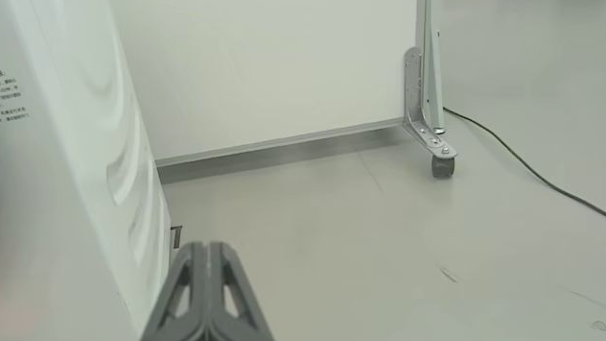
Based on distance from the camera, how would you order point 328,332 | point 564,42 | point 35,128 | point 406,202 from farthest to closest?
point 564,42 > point 406,202 > point 328,332 > point 35,128

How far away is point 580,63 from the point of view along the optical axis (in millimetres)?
1511

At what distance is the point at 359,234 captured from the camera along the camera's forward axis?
0.89m

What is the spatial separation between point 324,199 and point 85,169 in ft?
2.05

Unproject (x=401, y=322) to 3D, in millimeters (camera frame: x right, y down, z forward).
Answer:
(133, 213, 700)

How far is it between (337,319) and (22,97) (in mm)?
528

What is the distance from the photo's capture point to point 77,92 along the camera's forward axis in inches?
18.24

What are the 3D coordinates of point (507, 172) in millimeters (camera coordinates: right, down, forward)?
(384, 7, 1037)

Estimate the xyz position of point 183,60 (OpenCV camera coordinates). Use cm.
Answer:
(-25.2, -23.5, 99.3)

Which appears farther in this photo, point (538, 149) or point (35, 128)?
point (538, 149)

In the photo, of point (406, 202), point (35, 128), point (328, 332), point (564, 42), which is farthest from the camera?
point (564, 42)

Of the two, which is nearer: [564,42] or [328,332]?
[328,332]

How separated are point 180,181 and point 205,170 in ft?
0.24

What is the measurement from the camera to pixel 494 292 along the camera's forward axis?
0.74 meters

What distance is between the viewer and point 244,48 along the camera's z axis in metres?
1.01

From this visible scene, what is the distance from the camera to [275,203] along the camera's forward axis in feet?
3.34

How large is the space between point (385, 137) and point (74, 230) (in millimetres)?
908

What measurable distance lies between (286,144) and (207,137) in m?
0.18

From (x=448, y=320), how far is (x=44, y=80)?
1.968 feet

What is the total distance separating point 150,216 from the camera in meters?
0.72

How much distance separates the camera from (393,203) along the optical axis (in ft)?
3.21

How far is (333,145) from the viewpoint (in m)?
1.23

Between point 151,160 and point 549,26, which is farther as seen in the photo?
point 549,26
